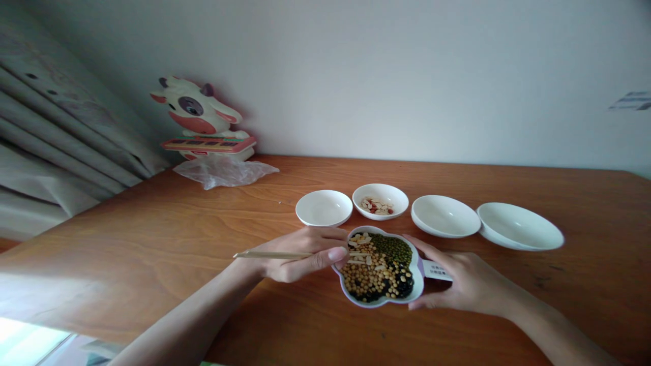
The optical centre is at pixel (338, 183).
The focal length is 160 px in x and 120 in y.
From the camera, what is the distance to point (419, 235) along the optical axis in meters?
0.33

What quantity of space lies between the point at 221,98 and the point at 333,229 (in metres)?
0.57

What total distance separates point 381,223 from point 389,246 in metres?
0.09

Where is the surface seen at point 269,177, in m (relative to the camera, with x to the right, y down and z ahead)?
(-0.213, -0.026, 0.491)

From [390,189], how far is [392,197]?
0.03 meters

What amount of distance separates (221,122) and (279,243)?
0.53m

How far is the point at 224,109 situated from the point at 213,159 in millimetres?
201

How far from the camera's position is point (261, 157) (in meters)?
0.58

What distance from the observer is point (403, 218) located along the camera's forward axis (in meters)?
0.38

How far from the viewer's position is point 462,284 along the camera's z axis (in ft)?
0.67

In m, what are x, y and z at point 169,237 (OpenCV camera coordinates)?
(-0.349, 0.149, 0.327)

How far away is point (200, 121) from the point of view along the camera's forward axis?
1.563ft

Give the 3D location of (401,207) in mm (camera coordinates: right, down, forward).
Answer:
(140, 70, 350)

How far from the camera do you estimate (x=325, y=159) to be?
0.56 meters

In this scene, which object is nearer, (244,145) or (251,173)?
(251,173)

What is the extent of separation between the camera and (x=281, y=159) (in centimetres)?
56.4

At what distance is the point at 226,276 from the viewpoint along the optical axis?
193mm

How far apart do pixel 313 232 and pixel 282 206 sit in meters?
0.23

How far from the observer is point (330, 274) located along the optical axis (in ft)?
0.85
